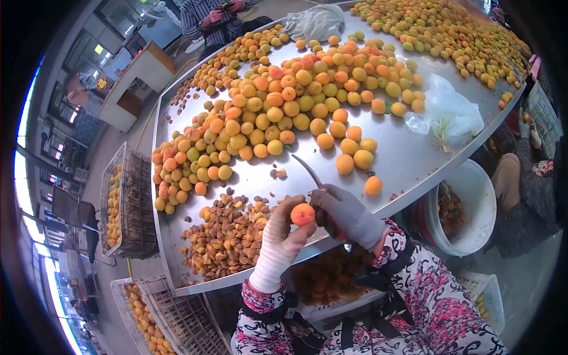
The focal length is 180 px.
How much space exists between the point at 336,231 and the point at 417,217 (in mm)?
448

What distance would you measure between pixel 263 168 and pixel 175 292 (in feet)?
1.639

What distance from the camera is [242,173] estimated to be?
52.3 centimetres

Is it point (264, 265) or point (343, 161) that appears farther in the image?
point (343, 161)

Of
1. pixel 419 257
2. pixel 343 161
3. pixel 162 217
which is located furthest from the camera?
pixel 162 217

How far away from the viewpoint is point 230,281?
1.237ft

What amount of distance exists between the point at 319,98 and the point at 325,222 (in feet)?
1.135

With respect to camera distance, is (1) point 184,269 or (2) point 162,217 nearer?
(1) point 184,269

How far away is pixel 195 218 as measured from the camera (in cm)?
52.0

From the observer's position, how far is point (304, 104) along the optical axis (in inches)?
18.11

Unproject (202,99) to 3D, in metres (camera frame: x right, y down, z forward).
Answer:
(-0.417, -0.382, 0.706)

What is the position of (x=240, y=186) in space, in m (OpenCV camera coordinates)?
(-0.147, 0.014, 0.507)

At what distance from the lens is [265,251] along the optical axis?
269 millimetres

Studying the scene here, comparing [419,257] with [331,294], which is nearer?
[419,257]

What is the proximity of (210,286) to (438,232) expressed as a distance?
0.640 metres

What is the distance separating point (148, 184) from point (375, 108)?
3.293ft

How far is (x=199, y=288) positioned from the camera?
1.279 ft

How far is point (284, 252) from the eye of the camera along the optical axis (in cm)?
26.2

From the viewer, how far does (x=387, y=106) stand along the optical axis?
457 mm

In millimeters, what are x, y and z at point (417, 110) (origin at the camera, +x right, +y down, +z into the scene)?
(366, -209, 406)

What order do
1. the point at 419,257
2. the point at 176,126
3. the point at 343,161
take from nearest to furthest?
the point at 419,257, the point at 343,161, the point at 176,126

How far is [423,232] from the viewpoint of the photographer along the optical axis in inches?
19.17

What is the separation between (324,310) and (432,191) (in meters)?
0.489
